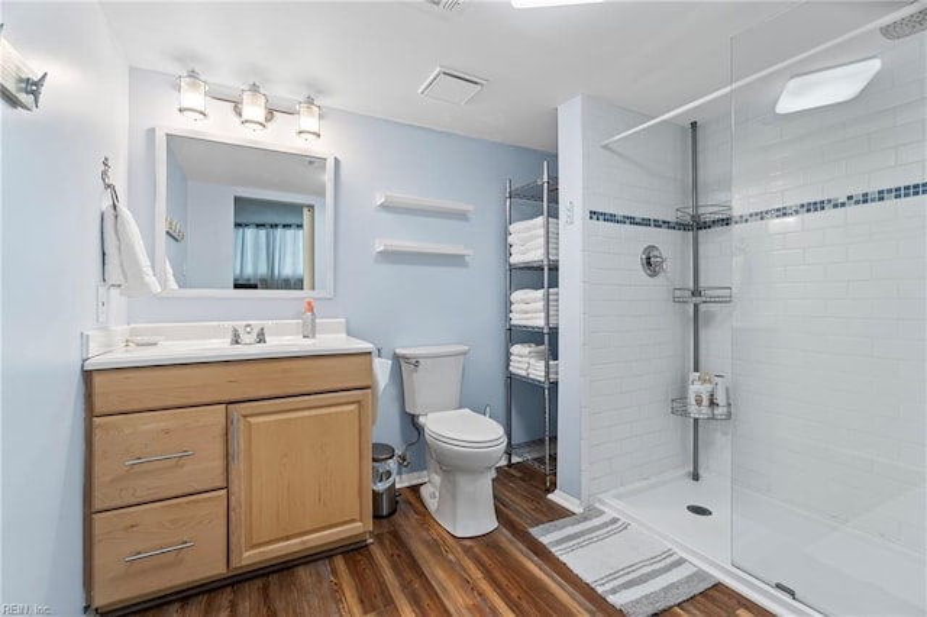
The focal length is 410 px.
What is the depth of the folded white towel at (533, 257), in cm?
250.0
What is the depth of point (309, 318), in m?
2.076
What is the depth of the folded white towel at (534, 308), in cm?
248.0
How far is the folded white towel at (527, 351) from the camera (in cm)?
253.1
